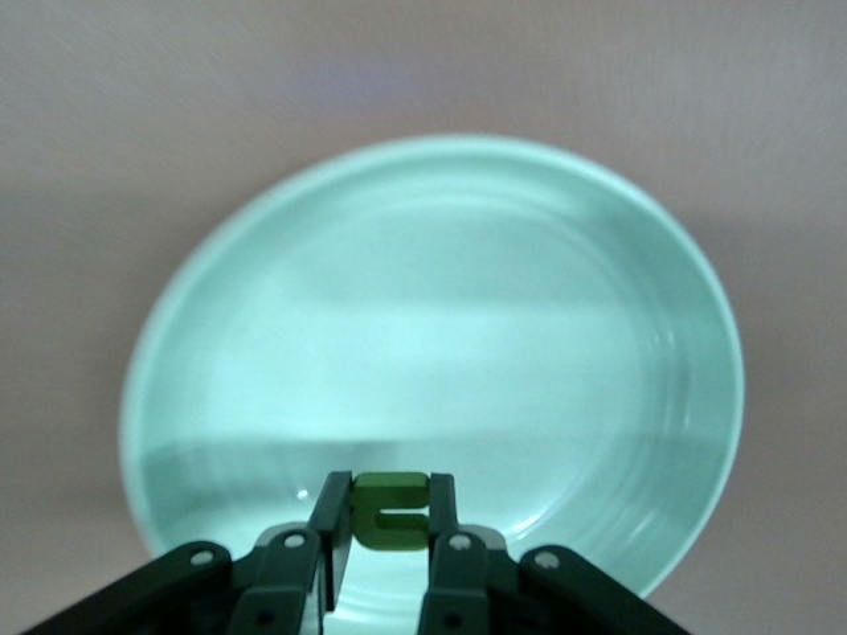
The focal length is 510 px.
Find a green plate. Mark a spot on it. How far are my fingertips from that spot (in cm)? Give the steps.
Where the fingertips would meet: at (393, 506), depth: about 16.4 cm
Green plate: at (266, 331), depth: about 16.3 cm
Ahead = object depth - fingertip depth = 16.3 - 16.4 = -0.1 cm
Right of the fingertips: about -4.0 cm
Down from the fingertips: about -5.6 cm
Straight-line distance = sqrt(ahead^2 + right^2 + down^2) = sqrt((-0.1)^2 + (-4.0)^2 + (-5.6)^2) = 6.9 cm
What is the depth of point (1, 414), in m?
0.17
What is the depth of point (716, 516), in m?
0.22
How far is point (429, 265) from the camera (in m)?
0.17
